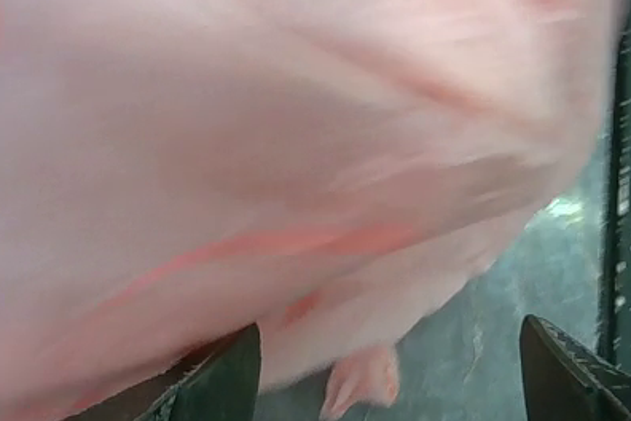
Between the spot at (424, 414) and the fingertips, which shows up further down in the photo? the spot at (424, 414)
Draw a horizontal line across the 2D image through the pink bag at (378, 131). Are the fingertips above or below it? below
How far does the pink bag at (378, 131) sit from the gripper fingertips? 5.8 cm
